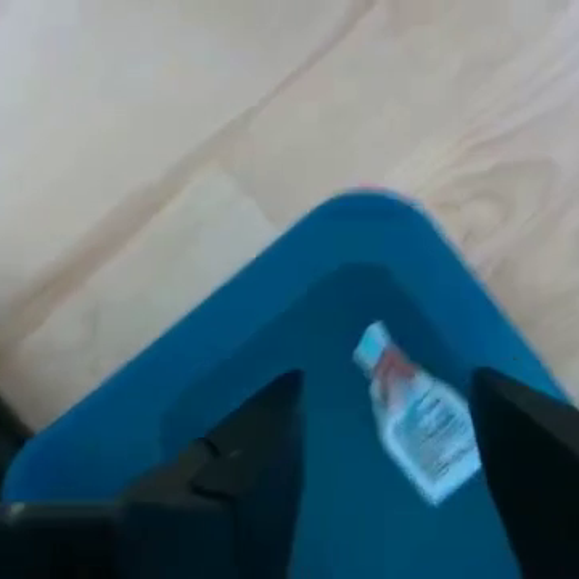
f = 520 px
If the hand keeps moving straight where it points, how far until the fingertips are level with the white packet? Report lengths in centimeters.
The white packet is 4.2 centimeters ahead.
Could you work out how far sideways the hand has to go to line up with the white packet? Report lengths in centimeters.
Roughly 2.1 centimeters to the right.
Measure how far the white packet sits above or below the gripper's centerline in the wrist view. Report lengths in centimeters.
Shift 5.3 centimeters down to line up.
